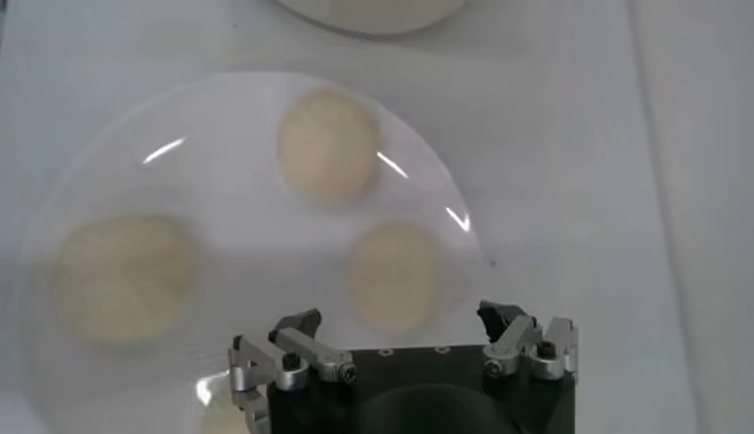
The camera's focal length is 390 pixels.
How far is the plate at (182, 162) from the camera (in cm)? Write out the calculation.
Actual size ≈ 30.7 cm
Edge pixels: (25, 309), (449, 177)
Size in pixels = √((449 − 25)² + (309 − 177)²) = 444 px
Distance = focal length × actual size ÷ size in pixels = 390 × 30.7 ÷ 444 = 27.0 cm
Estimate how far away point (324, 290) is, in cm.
29.4
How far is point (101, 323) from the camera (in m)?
0.253
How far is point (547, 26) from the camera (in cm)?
39.9
